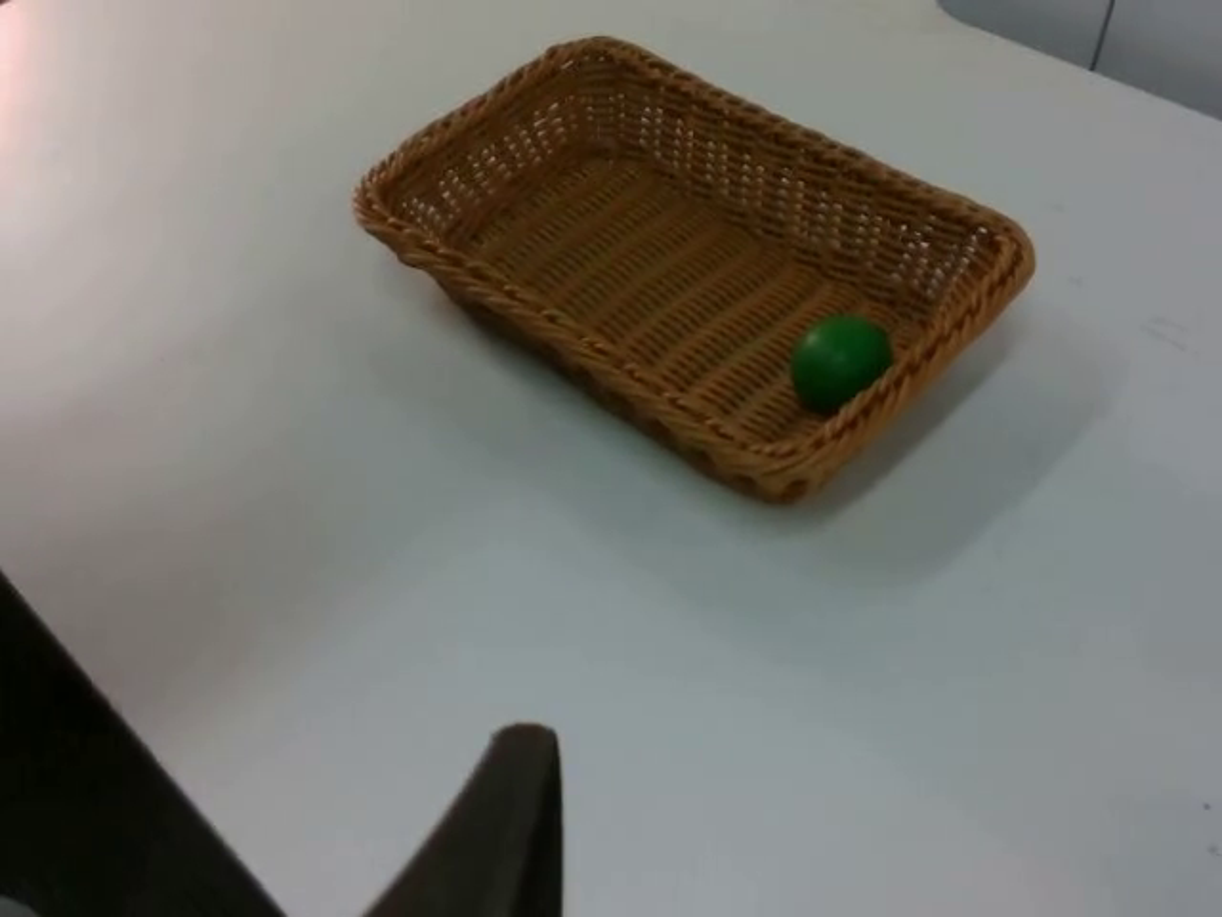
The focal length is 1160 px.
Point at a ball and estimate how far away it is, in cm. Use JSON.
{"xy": [842, 360], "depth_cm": 50.4}
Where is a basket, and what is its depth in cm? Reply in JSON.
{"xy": [556, 337], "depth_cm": 50.7}
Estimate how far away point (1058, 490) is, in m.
0.511
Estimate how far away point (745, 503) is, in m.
0.511
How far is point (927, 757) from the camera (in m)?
0.428
